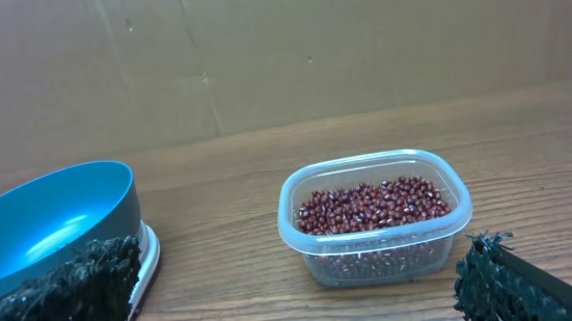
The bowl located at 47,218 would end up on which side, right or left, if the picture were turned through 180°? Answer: right
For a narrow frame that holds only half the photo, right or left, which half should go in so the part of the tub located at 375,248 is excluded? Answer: left
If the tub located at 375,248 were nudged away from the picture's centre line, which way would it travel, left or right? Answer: right
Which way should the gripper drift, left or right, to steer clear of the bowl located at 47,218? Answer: right
